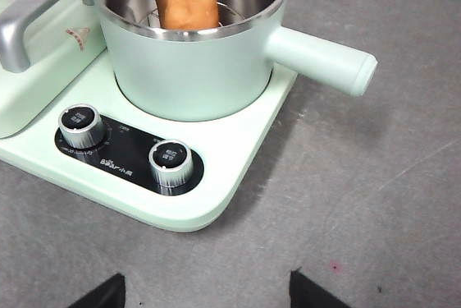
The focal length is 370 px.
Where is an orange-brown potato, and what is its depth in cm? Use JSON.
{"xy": [188, 12], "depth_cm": 28.9}
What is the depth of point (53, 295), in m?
0.300
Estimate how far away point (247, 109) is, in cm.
33.4
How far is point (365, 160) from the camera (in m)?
0.371
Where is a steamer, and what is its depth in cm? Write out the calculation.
Location: (191, 69)
Edge pixels: (113, 60), (376, 60)
Span in pixels = 376 - 113 = 263 px
Actual span ~ 20.4 cm
Depth = focal length * actual span / span in pixels = 370 * 20.4 / 263 = 28.7 cm
